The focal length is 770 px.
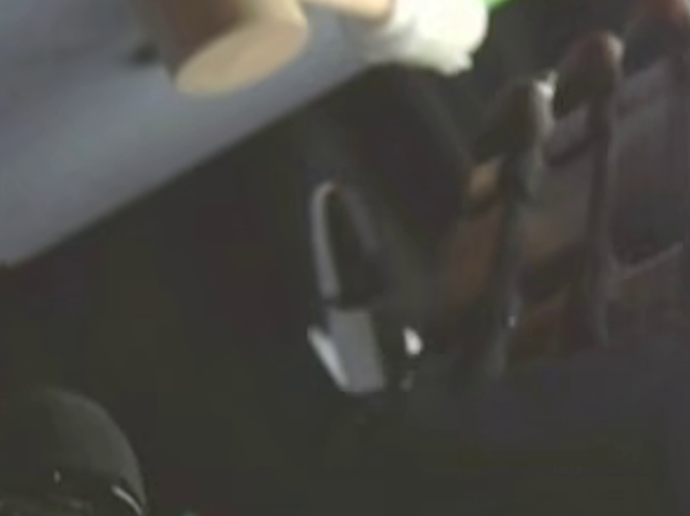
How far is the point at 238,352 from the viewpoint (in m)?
0.906

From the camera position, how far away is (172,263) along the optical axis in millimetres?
913

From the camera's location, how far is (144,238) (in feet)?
3.002

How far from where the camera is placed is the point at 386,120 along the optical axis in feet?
3.074

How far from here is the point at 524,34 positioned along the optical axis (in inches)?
35.87

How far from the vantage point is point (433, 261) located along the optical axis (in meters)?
0.931
